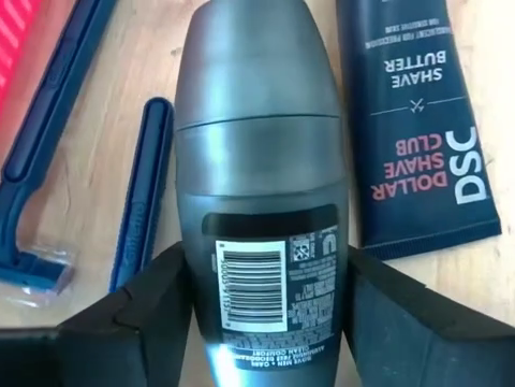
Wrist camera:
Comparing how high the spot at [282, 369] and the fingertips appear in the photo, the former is lower.
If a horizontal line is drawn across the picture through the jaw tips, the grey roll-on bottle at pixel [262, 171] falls above it.
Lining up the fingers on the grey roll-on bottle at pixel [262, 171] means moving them 0 cm to the left and 4 cm up.
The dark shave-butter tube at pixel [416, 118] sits 6 cm from the gripper's fingertips.
